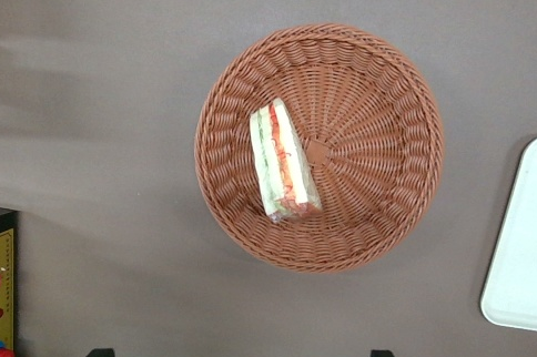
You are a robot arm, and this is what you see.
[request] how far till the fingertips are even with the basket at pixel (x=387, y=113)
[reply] 0.394 metres forward.
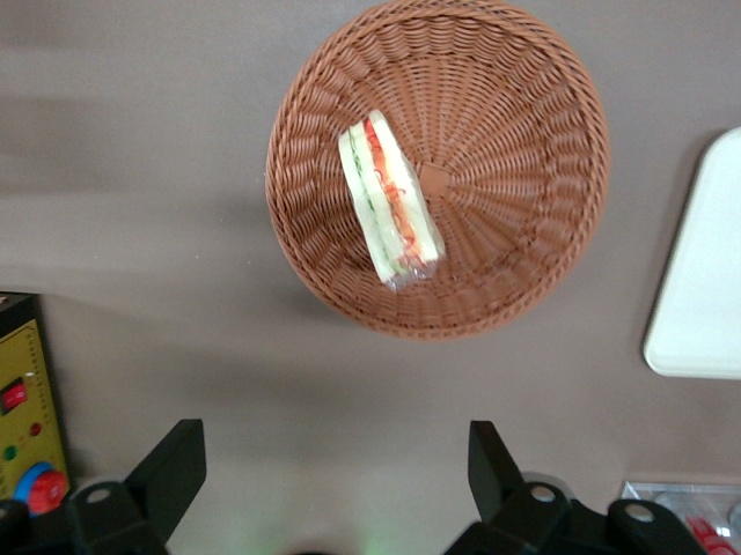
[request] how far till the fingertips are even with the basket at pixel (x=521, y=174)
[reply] 0.278 metres forward.
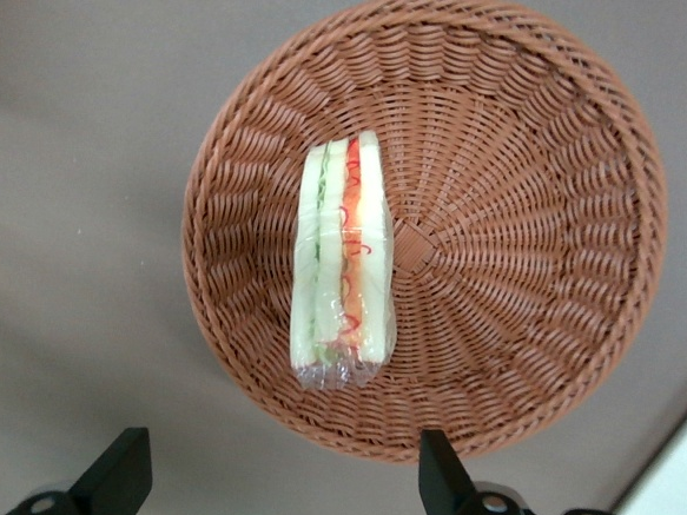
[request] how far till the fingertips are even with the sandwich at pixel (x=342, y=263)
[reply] 0.086 metres forward.
